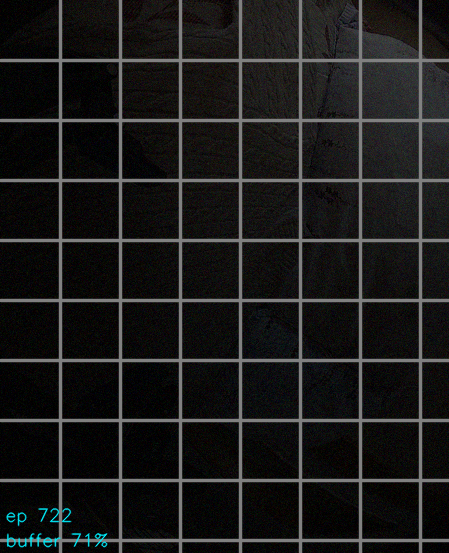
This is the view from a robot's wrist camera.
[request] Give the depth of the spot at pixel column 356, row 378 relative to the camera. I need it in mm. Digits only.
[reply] 315
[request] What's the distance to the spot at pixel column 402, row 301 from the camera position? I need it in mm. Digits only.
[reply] 185
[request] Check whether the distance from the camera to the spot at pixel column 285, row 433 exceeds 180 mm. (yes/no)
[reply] yes
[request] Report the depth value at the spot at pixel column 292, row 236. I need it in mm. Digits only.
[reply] 258
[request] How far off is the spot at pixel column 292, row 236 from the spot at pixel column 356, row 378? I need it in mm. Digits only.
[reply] 305
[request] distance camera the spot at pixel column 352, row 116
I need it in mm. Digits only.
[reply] 149
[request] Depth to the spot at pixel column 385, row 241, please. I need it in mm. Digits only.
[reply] 174
